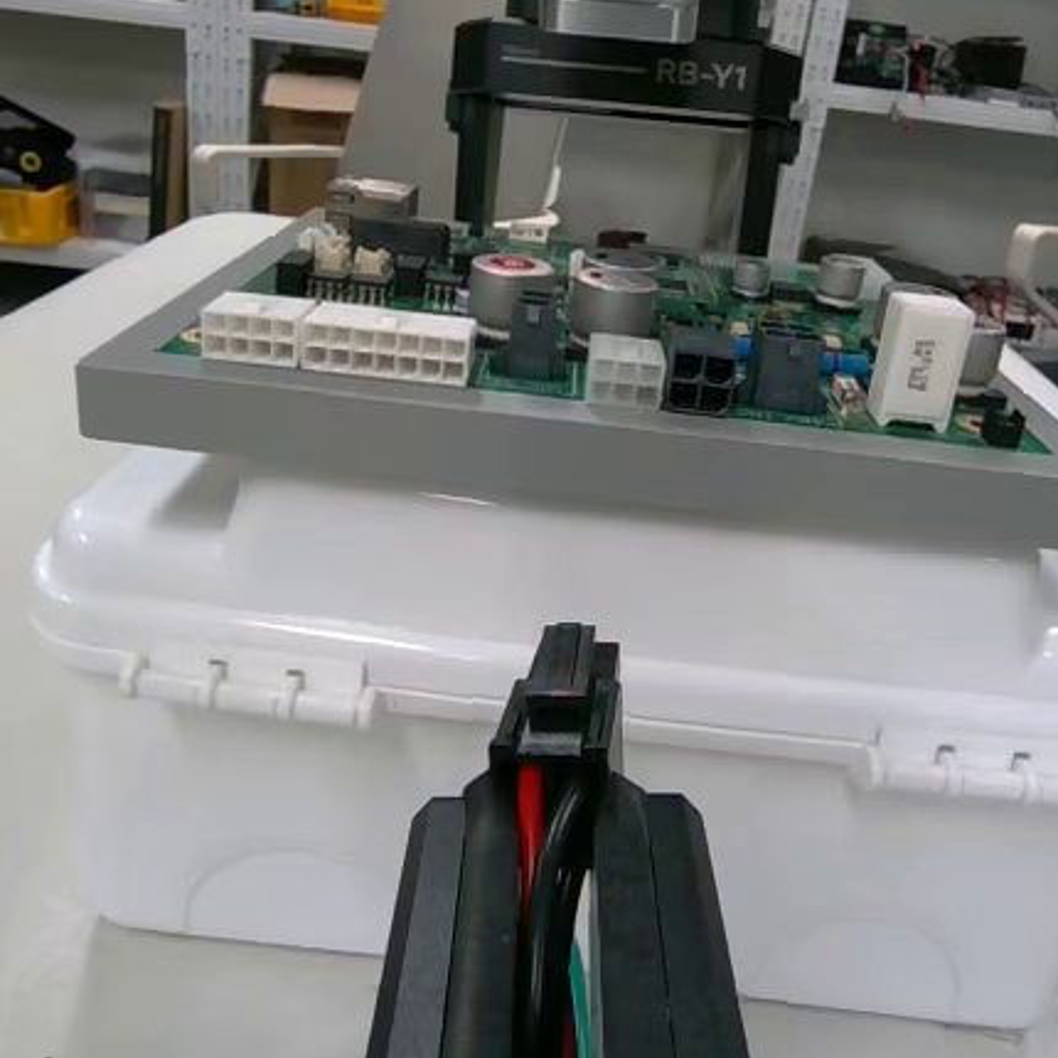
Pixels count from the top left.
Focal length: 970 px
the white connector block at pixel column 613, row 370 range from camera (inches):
7.1
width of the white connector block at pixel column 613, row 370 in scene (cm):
1.5
